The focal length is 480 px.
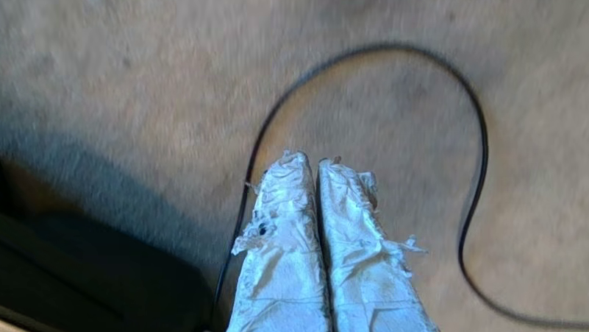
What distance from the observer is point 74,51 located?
0.438m

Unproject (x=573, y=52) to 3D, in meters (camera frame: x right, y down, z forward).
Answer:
(0.258, -0.104, 0.457)

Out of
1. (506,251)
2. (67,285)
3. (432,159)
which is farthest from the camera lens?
(506,251)

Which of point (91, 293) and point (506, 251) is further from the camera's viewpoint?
point (506, 251)

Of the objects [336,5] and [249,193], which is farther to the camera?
[249,193]

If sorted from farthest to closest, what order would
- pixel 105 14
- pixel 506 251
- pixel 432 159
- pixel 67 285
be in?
pixel 506 251
pixel 432 159
pixel 105 14
pixel 67 285

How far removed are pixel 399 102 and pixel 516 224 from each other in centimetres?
20.9

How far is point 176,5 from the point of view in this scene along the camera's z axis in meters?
0.424

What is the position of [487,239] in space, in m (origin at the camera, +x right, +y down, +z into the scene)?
(0.220, 0.086, 0.547)

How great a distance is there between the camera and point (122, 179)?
495 millimetres

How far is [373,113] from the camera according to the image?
47.1 centimetres

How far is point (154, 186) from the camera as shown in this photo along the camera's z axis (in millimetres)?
501

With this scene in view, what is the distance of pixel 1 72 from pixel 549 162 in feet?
1.839

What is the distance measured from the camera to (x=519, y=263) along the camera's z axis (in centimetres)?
56.7

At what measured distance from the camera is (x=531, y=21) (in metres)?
0.442

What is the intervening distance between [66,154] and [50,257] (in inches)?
7.57

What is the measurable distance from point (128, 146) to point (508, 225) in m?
0.428

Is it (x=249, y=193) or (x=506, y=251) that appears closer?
(x=249, y=193)

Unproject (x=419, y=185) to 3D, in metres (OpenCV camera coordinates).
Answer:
(0.131, 0.022, 0.508)

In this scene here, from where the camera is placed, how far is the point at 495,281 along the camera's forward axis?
22.76 inches

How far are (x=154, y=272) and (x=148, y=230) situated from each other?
10.2cm

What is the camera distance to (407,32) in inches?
17.36

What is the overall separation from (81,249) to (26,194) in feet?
0.484
